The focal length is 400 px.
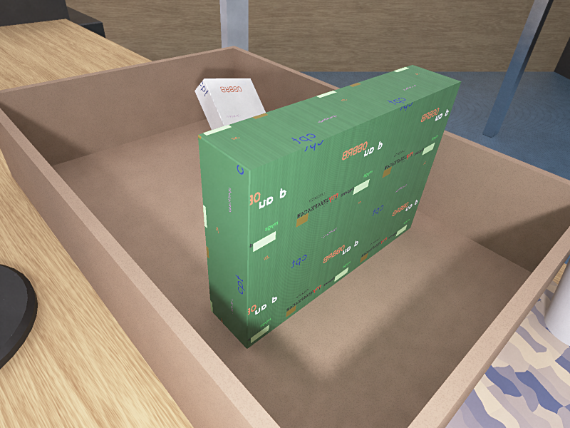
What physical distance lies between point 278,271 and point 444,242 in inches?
10.42

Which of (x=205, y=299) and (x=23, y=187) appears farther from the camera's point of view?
(x=23, y=187)

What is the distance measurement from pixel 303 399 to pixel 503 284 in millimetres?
269

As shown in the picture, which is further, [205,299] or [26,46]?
[26,46]

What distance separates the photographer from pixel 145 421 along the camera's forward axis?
0.32m

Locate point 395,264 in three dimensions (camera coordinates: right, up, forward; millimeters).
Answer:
(130, -59, 470)

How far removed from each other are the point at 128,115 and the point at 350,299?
1.499 ft

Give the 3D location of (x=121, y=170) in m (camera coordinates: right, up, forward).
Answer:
(-0.242, 0.064, 0.594)

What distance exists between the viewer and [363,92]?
36.3 cm

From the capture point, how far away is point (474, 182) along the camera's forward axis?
1.572 ft

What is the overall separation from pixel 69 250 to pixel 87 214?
141 millimetres

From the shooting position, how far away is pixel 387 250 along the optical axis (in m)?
0.49

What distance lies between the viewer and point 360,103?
34.3 cm

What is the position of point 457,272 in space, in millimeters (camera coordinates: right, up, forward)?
(199, -68, 464)

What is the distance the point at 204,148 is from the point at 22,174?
327 mm

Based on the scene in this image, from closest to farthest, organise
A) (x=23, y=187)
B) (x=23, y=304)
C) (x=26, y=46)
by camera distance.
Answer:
(x=23, y=304)
(x=23, y=187)
(x=26, y=46)

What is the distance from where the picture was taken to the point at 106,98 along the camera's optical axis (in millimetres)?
602

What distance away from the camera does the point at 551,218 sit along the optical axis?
43.1cm

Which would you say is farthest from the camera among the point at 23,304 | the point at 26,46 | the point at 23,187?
the point at 26,46

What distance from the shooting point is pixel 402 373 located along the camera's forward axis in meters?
0.36

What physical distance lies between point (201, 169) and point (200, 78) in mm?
458

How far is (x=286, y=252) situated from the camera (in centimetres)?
33.2

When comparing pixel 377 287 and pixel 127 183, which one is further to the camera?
pixel 127 183
